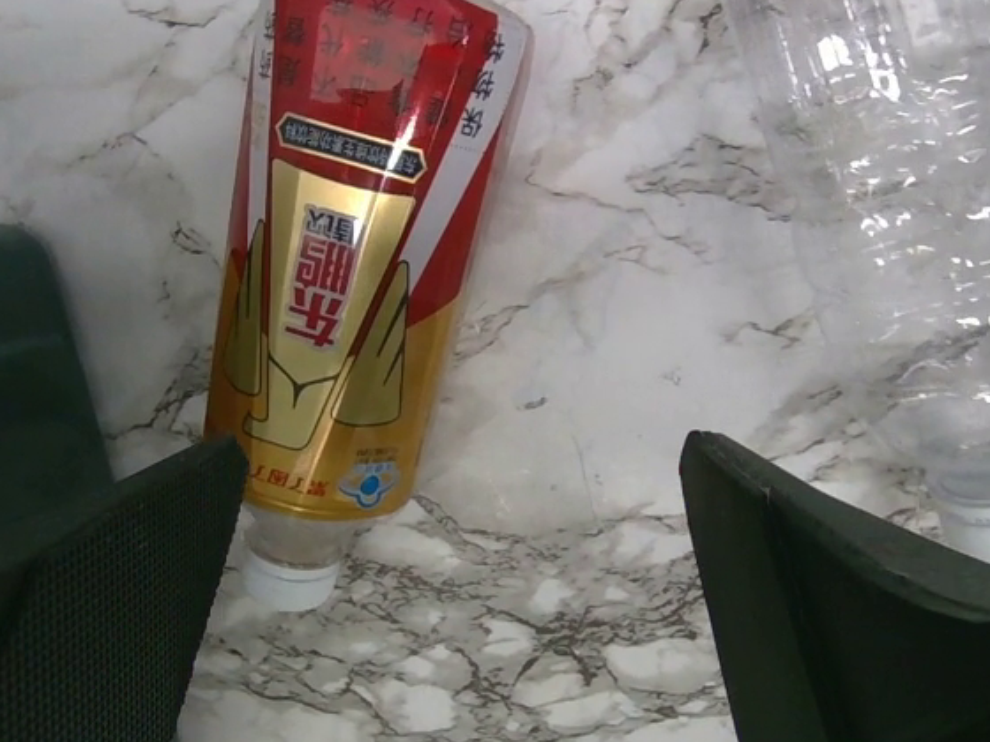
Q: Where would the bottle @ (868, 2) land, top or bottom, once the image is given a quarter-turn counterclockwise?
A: Top
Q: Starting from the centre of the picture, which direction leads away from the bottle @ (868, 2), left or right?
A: Left
